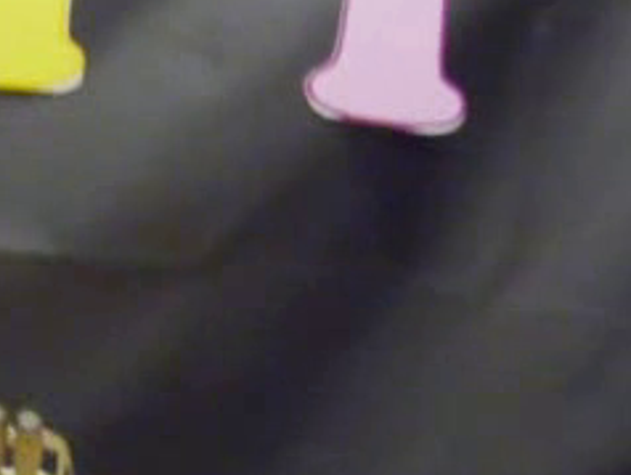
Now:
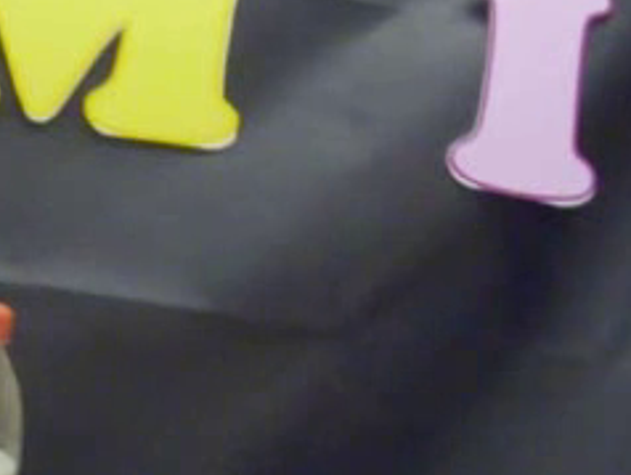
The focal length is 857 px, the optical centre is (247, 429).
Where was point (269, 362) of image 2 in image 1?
[123, 309]
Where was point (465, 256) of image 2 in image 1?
[328, 189]
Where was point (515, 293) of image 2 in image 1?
[387, 228]
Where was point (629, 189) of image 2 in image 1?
[506, 117]
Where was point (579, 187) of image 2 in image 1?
[447, 113]
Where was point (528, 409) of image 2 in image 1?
[406, 350]
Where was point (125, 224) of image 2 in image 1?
out of view
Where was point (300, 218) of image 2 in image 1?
[152, 157]
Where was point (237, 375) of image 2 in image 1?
[91, 324]
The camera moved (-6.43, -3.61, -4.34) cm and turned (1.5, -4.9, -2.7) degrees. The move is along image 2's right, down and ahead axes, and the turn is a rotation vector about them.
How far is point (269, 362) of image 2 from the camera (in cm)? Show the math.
Same point in image 1: (123, 309)
Lens distortion: too large to triangulate
Depth by eye ≈ 85.6 cm
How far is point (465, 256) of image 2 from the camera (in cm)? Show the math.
Same point in image 1: (328, 189)
Lens distortion: too large to triangulate
Depth by eye ≈ 84.2 cm
